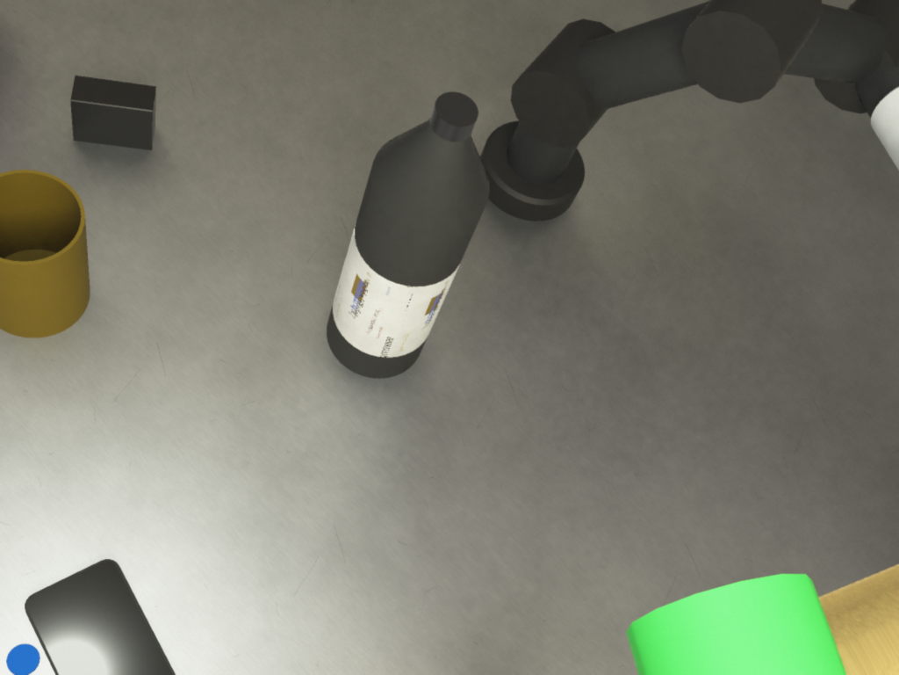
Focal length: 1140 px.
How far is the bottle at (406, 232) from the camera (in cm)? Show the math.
Actual size ≈ 8.4 cm
Edges: (357, 218), (465, 250)
Size in the image = √((465 - 357)² + (250 - 218)²) = 113 px
Depth = focal length × actual size / size in the image = 1140 × 8.4 / 113 = 84.7 cm
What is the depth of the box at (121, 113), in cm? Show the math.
Actual size ≈ 7.2 cm
Edges: (71, 107), (155, 118)
Size in the image = √((155 - 71)² + (118 - 107)²) = 85 px
Depth = focal length × actual size / size in the image = 1140 × 7.2 / 85 = 96.6 cm
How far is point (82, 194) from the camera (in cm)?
102.7
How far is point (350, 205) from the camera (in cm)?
109.1
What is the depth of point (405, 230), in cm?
81.6
